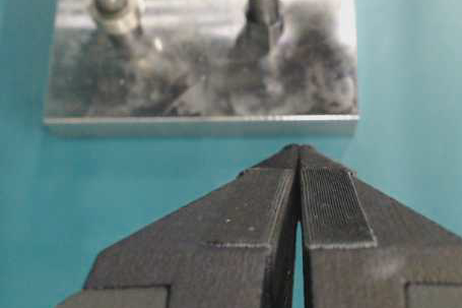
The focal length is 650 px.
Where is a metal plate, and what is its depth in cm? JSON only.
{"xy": [195, 83], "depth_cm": 30.3}
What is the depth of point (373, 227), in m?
0.098
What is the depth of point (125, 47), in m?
0.309
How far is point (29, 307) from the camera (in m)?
0.287
